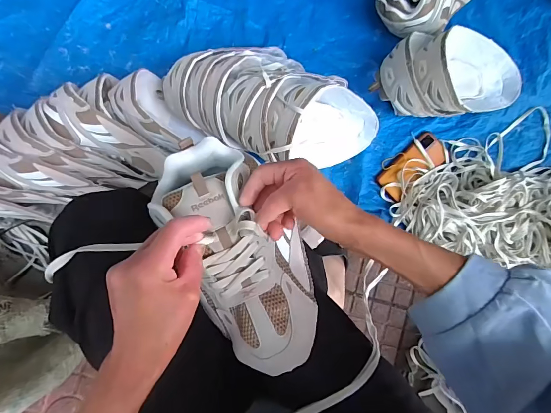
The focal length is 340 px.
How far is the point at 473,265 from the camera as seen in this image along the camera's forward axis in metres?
0.275

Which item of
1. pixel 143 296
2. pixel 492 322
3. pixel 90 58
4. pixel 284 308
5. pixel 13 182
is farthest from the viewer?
pixel 90 58

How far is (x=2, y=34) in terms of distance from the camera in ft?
2.291

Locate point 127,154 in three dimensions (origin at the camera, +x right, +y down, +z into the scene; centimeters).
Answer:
(-26.4, -9.3, 59.8)

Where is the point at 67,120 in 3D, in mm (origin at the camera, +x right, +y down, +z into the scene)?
(-343, -141, 553)

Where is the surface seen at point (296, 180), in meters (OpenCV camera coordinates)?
(0.018, -0.023, 0.294)

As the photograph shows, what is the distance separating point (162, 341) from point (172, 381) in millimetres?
216

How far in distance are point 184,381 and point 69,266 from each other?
208 millimetres

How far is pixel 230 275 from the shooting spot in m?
0.329

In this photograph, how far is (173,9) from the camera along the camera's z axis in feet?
2.395

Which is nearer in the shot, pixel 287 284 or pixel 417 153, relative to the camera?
pixel 287 284

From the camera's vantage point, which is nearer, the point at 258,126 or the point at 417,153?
the point at 258,126

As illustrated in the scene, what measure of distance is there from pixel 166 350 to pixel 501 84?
839 mm

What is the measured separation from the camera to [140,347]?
0.236 m

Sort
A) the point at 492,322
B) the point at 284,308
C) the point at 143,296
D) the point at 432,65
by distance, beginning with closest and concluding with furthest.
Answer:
the point at 143,296 < the point at 492,322 < the point at 284,308 < the point at 432,65

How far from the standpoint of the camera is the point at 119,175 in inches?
24.41

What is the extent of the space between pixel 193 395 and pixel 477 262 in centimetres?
34.7

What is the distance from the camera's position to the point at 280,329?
12.55 inches

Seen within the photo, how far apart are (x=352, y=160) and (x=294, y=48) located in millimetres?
279

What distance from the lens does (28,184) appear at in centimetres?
56.9

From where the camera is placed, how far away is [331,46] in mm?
746

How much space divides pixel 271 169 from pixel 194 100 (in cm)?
36.5

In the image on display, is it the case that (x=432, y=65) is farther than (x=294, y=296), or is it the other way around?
(x=432, y=65)
